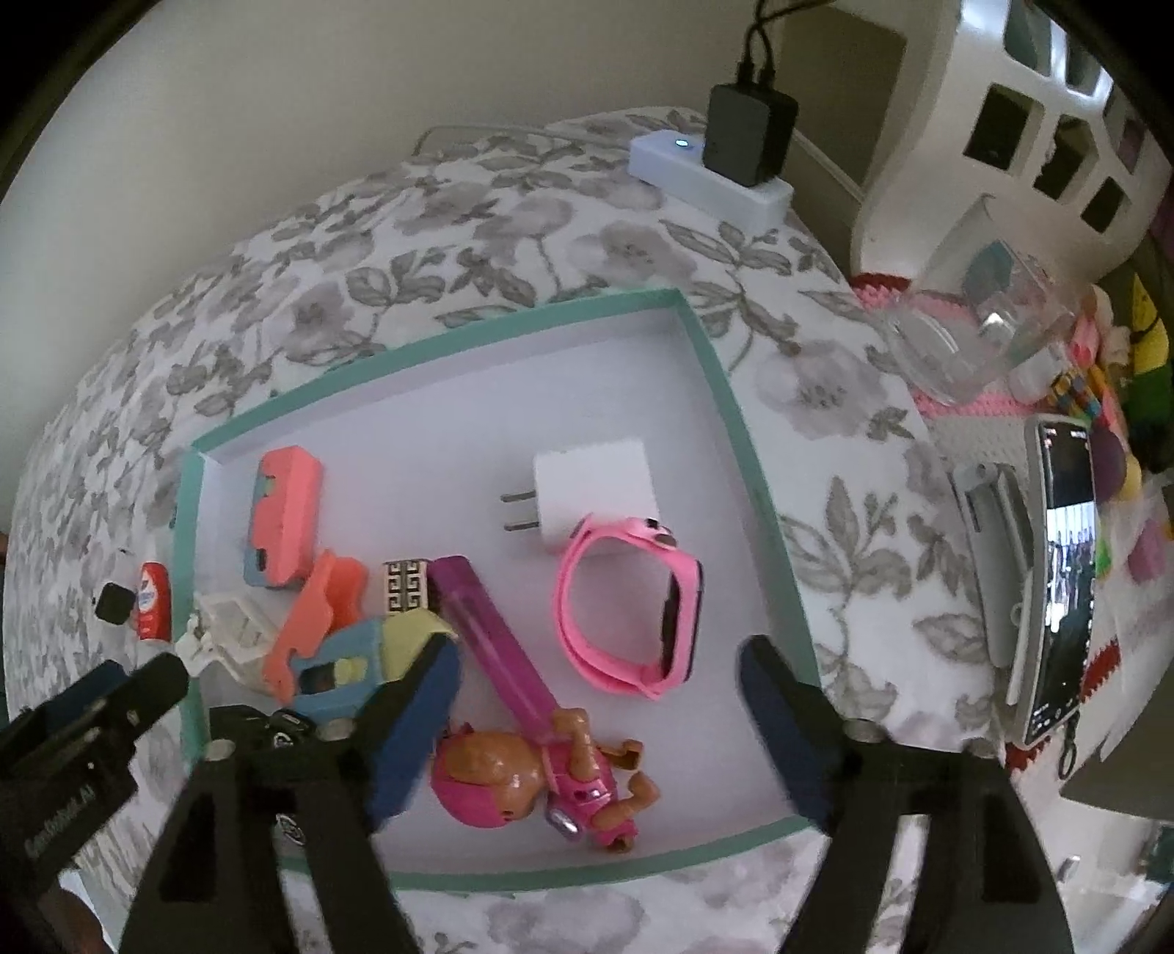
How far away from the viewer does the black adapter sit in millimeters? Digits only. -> 202
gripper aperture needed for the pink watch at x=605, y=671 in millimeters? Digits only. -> 49
